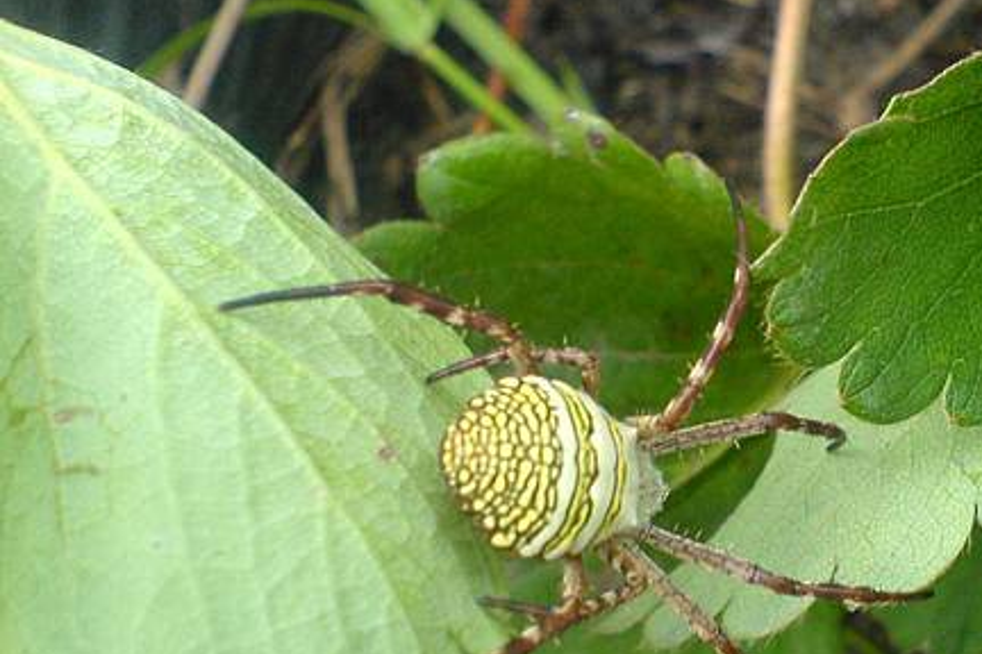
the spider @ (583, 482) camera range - 0.139 m.
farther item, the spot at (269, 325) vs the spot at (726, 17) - The spot at (726, 17).
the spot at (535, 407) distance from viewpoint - 0.135 m.
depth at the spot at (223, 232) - 0.121 m.
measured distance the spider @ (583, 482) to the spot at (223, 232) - 0.028 m.
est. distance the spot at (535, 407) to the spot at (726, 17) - 0.059 m.
